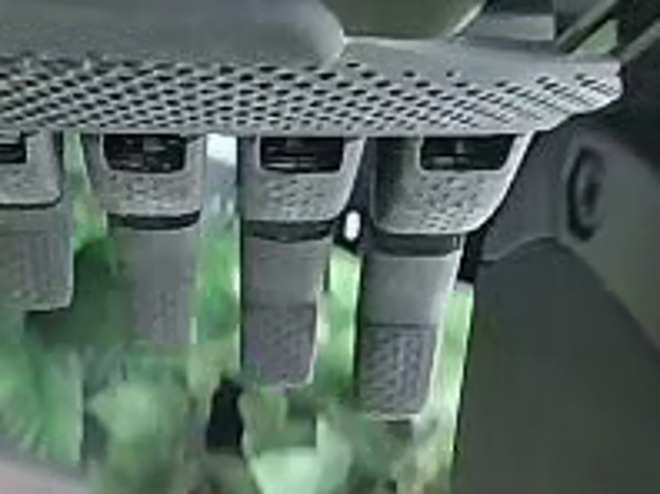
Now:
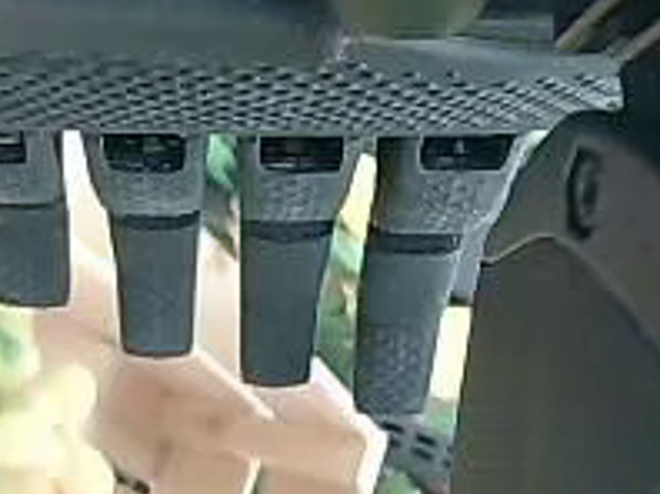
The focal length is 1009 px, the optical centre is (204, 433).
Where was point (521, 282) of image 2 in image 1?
on the gripper
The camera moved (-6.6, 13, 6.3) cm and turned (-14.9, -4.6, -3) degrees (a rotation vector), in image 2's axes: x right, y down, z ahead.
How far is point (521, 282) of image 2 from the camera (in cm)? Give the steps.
Same point in image 1: it moves with the camera, so can't triangulate
Depth by eye ≈ 7.4 cm
